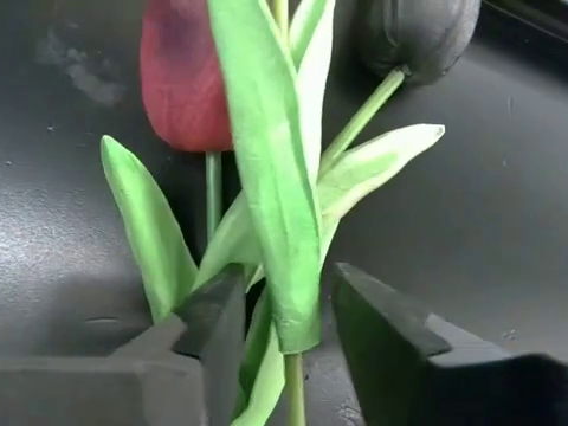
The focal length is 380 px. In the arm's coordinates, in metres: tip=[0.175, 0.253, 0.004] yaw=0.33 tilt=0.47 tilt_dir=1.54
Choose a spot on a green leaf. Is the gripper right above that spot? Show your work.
Green leaf: at (273, 191)
Where the gripper would land: (293, 283)
Gap right in the picture ≈ -0.010 m
Gap up in the picture ≈ 0.023 m
Picture right, in the arm's axes = (cos(yaw), sin(yaw)) = (cos(0.33), sin(0.33)) = (0.946, 0.324)
Picture up, in the arm's axes = (-sin(yaw), cos(yaw)) = (-0.324, 0.946)
Move = gap right · picture right + gap up · picture up = -0.010 · (0.946, 0.324) + 0.023 · (-0.324, 0.946) = (-0.017, 0.019) m
New position = tip + move = (0.175, 0.253) + (-0.017, 0.019) = (0.158, 0.272) m
Length of the move = √((-0.017)² + 0.019²) = 0.025 m
Lined up (within 0.02 m)? 0.025 ≥ 0.02, so no
